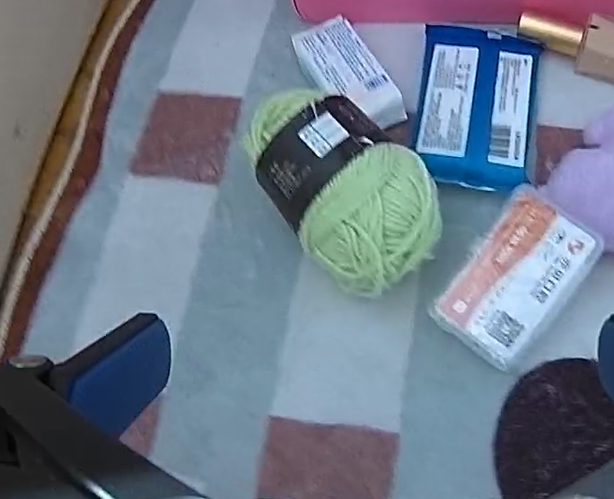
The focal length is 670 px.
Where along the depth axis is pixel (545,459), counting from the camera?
From the viewpoint of this photo, pixel (545,459) is 33.6 cm away.
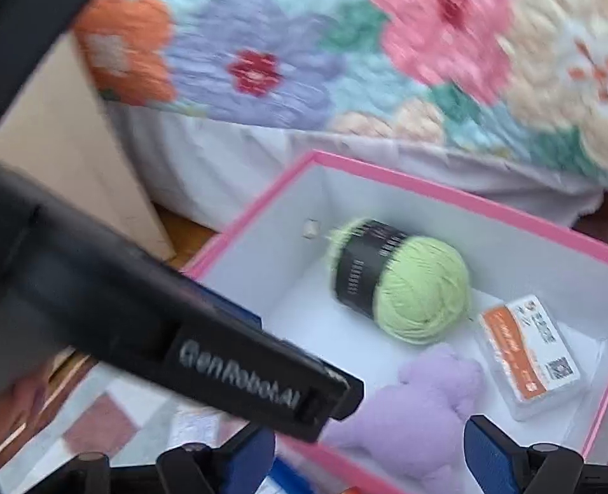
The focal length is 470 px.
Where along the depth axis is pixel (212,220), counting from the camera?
From the viewpoint of this photo, pixel (212,220) is 53.3 cm away.
